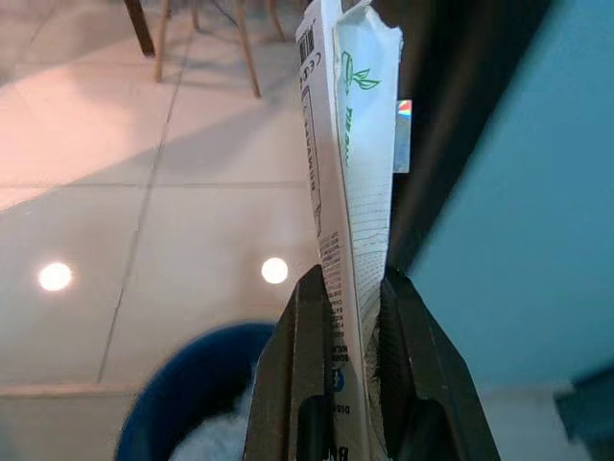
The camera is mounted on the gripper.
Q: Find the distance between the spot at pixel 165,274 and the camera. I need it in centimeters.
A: Maybe 84.9 centimeters.
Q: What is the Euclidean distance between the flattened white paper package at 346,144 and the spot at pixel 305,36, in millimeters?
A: Around 29 millimeters, point to point.
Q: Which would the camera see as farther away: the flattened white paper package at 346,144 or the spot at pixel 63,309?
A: Probably the spot at pixel 63,309.
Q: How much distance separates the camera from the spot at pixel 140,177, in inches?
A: The depth is 39.1 inches.
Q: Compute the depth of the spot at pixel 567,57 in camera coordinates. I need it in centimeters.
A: Roughly 15.7 centimeters.
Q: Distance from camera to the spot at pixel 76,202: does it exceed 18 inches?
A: Yes.
